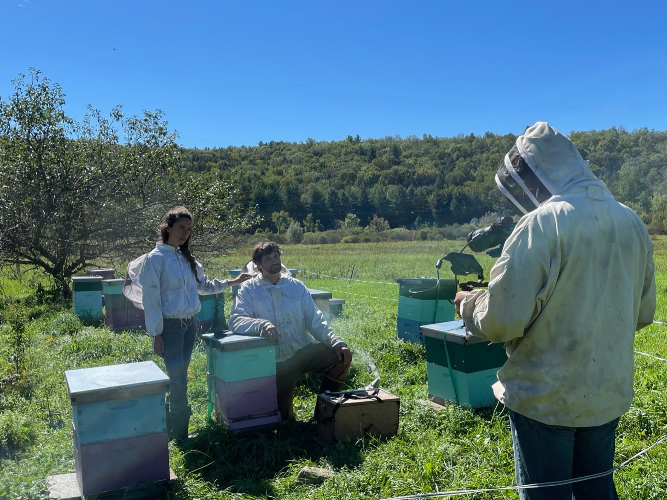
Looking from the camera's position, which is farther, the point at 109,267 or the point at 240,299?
the point at 109,267

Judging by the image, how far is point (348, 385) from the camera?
548 centimetres

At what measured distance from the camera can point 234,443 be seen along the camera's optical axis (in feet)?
13.2

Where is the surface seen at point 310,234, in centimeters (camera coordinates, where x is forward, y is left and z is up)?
(4582, 185, 122)

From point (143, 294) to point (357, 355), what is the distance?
303 cm

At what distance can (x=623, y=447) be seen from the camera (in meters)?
3.72

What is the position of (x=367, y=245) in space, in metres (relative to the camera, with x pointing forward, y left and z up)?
(37.57, -2.28, 0.30)

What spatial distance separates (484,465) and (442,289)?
311 cm

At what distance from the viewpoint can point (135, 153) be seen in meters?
13.2

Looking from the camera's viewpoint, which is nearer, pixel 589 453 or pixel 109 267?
pixel 589 453

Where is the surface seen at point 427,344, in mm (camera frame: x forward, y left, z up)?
(4800, -804, -809)

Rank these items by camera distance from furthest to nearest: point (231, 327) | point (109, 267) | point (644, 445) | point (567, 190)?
point (109, 267) > point (231, 327) > point (644, 445) > point (567, 190)

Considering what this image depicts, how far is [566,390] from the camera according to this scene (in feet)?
6.22

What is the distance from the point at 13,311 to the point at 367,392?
834 centimetres

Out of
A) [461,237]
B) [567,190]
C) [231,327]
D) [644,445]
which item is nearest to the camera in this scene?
[567,190]

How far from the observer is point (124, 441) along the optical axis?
3.02 metres

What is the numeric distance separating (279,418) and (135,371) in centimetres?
134

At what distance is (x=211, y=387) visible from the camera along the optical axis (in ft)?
14.5

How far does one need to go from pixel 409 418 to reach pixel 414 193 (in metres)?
56.7

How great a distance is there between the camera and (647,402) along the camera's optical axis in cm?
446

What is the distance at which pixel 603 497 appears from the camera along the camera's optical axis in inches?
80.3

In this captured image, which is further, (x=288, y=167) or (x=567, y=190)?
(x=288, y=167)

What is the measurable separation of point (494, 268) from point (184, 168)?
13.5 meters
